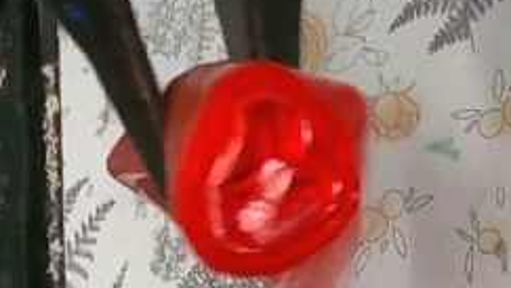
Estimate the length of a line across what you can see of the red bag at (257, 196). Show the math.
Actual size ≈ 3.2 cm
Opposite edges: (207, 263), (344, 84)
Size in the image = √((344 − 207)² + (263 − 84)²) = 225 px
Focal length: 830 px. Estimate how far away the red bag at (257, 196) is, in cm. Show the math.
Distance = focal length × actual size ÷ size in the image = 830 × 3.2 ÷ 225 = 11.8 cm
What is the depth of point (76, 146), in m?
0.358
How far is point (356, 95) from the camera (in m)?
0.120
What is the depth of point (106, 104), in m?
0.355
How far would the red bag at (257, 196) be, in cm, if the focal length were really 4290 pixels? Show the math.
Distance = focal length × actual size ÷ size in the image = 4290 × 3.2 ÷ 225 = 61.0 cm
